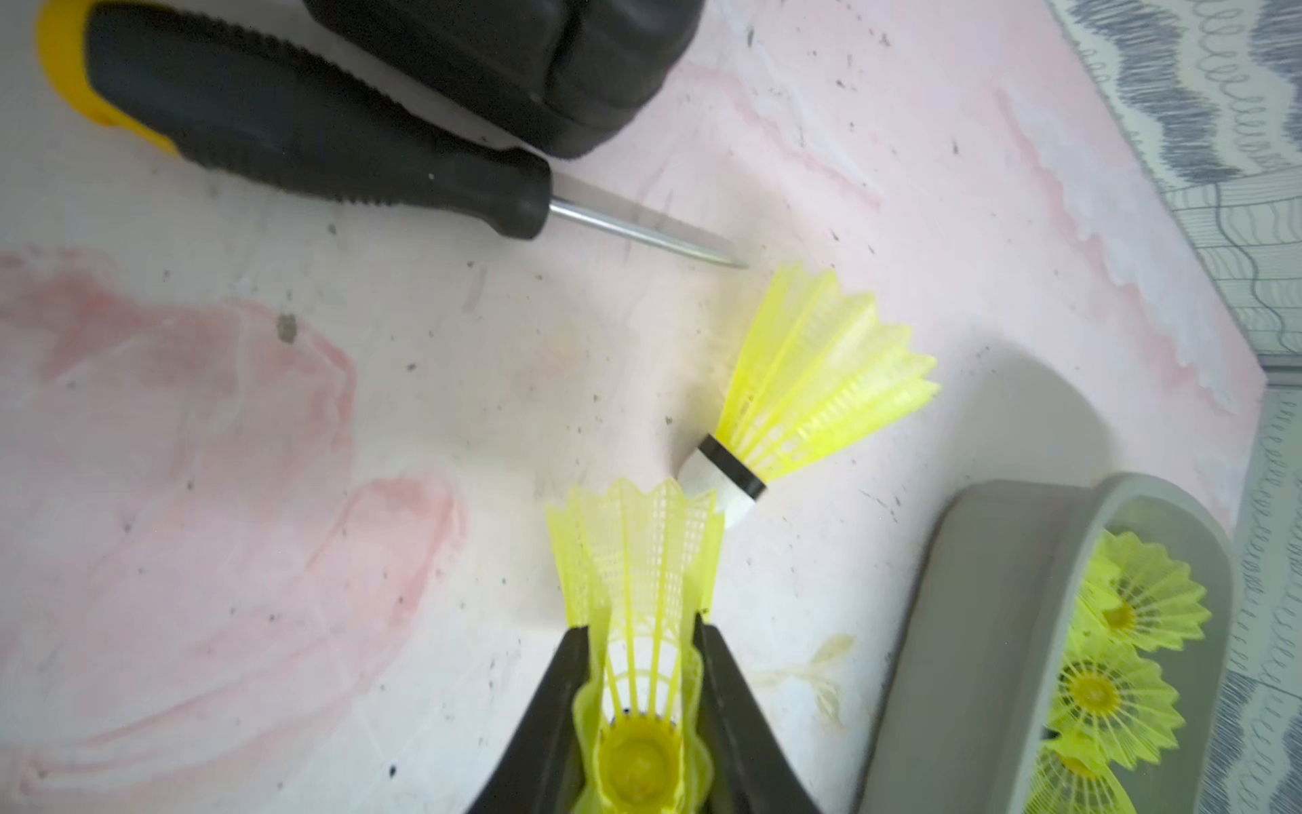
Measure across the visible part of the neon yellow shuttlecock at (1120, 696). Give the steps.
Physical span ~ 5.8 cm
Endpoints: (1101, 752), (1136, 652)
Span in the image = sqrt((1136 - 1101)**2 + (752 - 652)**2) = 106 px
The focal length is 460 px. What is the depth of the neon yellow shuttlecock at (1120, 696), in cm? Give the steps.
Distance from the camera = focal length * physical span / span in the image = 460 * 5.8 / 106 = 25.2 cm
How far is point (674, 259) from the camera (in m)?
0.15
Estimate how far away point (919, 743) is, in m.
0.20
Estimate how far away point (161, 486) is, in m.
0.10
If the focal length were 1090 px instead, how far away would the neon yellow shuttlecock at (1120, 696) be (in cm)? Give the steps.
Distance from the camera = focal length * physical span / span in the image = 1090 * 5.8 / 106 = 59.6 cm
